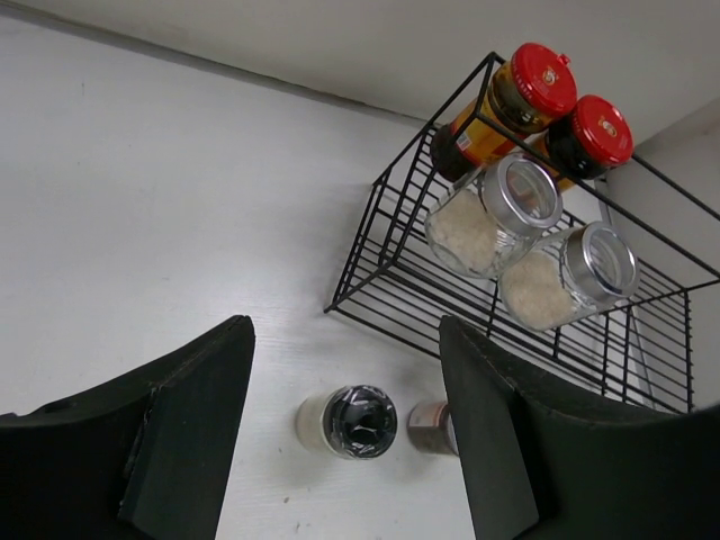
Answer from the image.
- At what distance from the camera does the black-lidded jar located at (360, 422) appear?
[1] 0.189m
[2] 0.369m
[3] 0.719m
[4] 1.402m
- 2
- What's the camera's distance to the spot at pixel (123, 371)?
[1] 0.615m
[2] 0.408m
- 2
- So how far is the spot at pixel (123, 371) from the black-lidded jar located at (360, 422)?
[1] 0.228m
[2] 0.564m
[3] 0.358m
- 1
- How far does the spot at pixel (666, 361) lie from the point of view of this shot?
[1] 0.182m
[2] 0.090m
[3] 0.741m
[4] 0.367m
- 3
